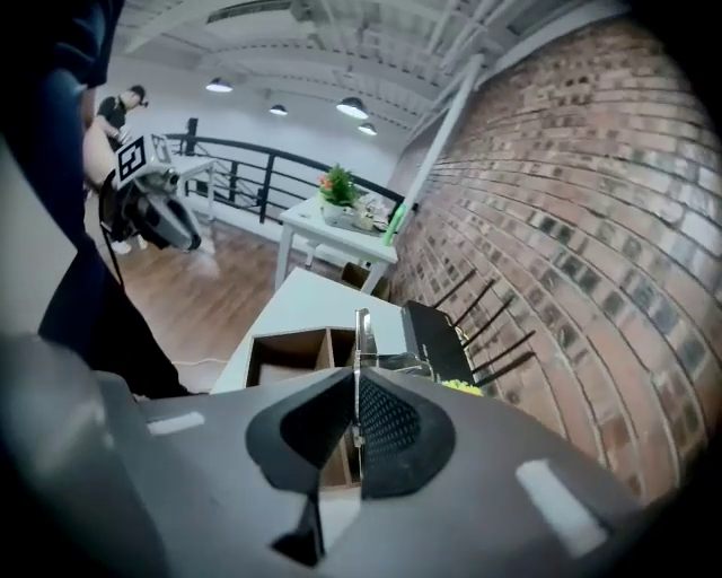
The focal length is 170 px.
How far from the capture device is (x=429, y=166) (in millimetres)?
1122

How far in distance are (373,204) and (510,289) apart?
2.284 feet

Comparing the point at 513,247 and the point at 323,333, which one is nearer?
the point at 323,333

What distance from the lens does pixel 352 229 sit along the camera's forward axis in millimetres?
860

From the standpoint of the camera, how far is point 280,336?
22.5 cm

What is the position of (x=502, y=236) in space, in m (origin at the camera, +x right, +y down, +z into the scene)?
(0.510, -0.170, 0.487)

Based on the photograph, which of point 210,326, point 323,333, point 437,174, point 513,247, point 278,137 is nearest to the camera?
point 323,333

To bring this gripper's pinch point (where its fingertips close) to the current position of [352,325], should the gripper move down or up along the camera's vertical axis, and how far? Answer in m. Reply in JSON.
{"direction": "down", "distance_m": 0.046}

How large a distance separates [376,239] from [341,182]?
0.341 m

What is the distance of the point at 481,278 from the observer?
54.0cm

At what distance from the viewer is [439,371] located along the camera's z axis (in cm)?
32.5

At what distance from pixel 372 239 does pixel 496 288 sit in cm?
60.7

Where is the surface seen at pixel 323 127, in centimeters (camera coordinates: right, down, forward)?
(-94.7, -416.8, 350.1)

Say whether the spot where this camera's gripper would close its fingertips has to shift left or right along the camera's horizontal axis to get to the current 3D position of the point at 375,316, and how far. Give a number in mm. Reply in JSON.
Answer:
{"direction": "right", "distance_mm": 50}

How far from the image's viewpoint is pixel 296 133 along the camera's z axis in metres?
3.518

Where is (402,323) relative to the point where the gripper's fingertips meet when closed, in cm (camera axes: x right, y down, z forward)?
(13.0, 5.9, 36.3)

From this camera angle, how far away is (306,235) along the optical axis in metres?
0.758

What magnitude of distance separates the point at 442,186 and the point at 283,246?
118.1cm

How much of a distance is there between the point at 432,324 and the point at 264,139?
5830mm

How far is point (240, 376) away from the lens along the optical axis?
22.2cm

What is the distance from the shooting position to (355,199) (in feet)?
2.538

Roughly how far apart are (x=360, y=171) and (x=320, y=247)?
367.7 centimetres

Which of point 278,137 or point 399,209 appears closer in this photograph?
point 399,209

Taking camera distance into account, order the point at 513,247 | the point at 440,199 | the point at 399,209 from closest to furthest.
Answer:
1. the point at 513,247
2. the point at 399,209
3. the point at 440,199

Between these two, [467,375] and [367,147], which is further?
[367,147]

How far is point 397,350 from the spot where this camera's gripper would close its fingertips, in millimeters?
319

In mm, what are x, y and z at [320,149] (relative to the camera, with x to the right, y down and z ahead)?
(-1033, -3663, 3858)
